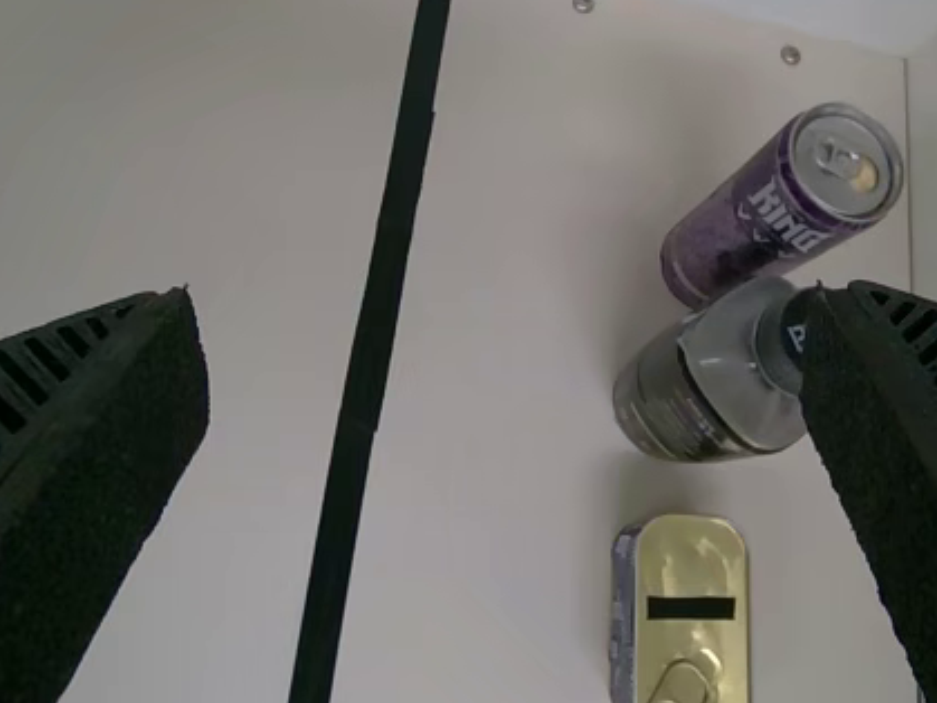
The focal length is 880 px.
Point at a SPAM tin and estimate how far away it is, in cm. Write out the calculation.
Position in the image: (689, 627)
Edge pixels: (613, 633), (750, 633)
Apparent size = 750 - 613 = 137 px
Physical size ≈ 6.3 cm
Depth = focal length · physical size / apparent size = 880 · 6.3 / 137 = 40.5 cm
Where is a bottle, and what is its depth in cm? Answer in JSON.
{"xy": [680, 395], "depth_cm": 37.5}
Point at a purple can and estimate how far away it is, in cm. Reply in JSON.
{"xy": [759, 222], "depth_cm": 39.1}
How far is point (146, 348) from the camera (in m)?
0.095
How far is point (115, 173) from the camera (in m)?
0.440
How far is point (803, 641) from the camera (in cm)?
45.5
